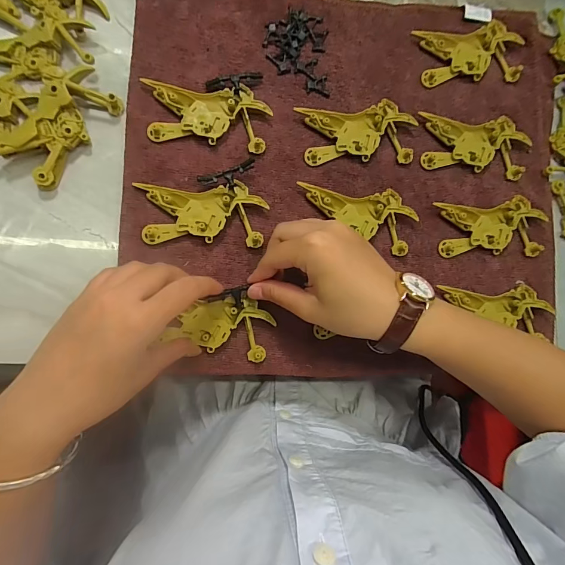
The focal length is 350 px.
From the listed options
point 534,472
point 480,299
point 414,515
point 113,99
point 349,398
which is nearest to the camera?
point 414,515

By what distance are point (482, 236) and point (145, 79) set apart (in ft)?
1.049

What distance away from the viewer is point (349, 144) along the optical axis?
0.310 m

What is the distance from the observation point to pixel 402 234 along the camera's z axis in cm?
32.1

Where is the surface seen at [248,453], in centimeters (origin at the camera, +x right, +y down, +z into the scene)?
(-2.6, 13.0, 27.0)

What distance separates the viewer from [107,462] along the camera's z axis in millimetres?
521

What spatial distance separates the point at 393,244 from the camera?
0.316 m

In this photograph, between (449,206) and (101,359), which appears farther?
(449,206)

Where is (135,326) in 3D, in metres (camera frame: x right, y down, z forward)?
(-0.087, 0.026, 0.209)

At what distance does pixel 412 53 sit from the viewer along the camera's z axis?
328 millimetres

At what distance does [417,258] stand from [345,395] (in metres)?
0.163

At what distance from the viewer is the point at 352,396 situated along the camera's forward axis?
1.237 ft

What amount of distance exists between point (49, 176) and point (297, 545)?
307mm

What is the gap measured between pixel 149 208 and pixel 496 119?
12.56 inches

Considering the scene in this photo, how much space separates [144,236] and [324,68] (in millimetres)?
216

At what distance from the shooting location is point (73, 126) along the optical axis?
0.280 metres

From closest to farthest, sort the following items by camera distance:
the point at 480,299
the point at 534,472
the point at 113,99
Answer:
the point at 534,472
the point at 113,99
the point at 480,299

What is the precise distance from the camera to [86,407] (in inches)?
7.99

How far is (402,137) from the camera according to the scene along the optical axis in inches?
12.83

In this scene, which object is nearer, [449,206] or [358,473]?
[358,473]

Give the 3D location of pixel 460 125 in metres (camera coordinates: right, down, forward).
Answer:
(0.161, -0.142, 0.321)

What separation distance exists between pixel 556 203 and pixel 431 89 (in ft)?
0.542

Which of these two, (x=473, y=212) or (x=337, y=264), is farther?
(x=473, y=212)
